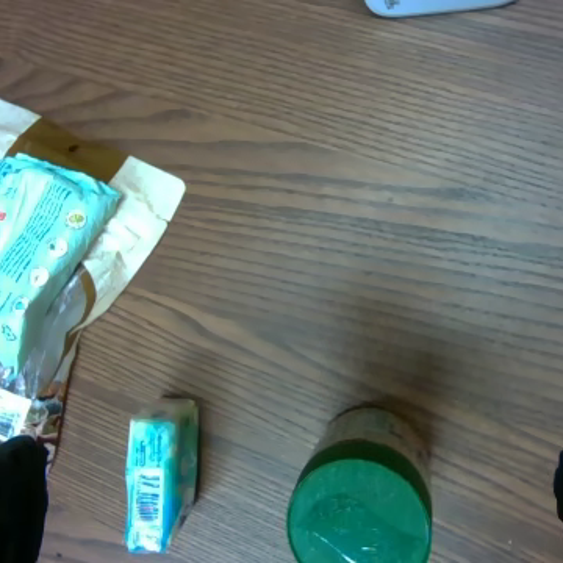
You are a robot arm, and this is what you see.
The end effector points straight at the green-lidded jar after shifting nineteen millimetres to the right and one hundred twelve millimetres down.
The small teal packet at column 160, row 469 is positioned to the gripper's left.
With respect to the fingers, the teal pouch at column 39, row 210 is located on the left.
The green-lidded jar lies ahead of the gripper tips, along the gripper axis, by eighty-nine millimetres.
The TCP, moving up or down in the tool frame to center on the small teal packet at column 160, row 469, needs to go one hundred forty millimetres down.
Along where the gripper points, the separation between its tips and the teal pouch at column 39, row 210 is two hundred twelve millimetres.
